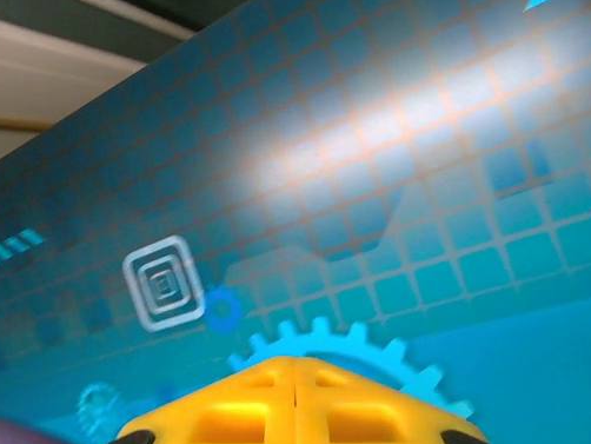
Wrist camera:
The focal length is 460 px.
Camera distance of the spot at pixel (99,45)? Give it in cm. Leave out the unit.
223.7
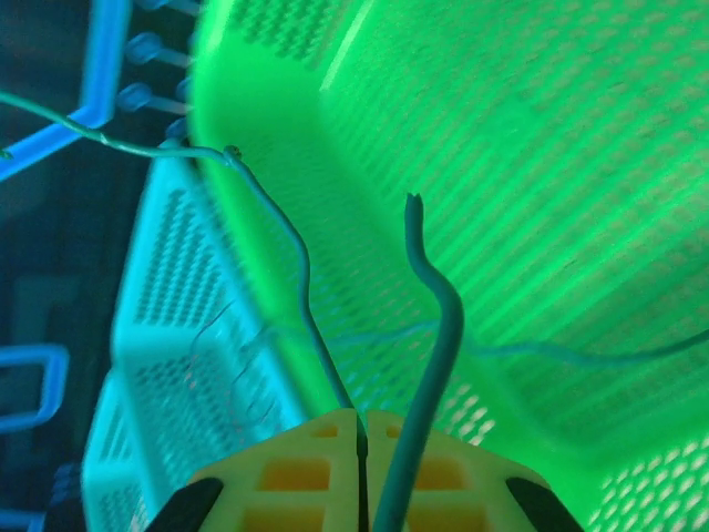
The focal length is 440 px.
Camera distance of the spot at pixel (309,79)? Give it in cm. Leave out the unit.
32.5
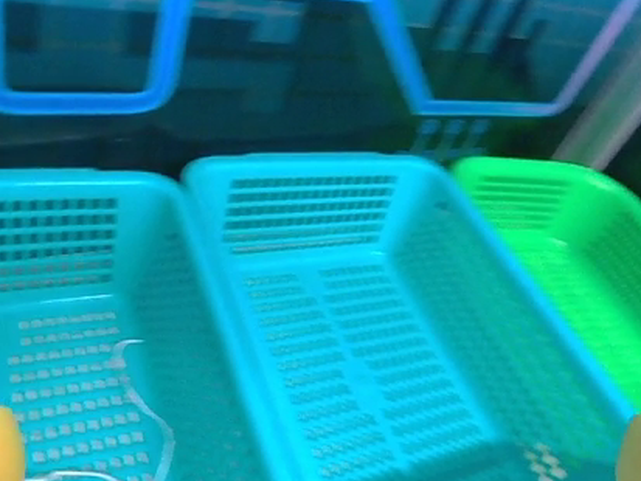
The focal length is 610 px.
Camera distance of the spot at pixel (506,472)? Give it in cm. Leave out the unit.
48.8
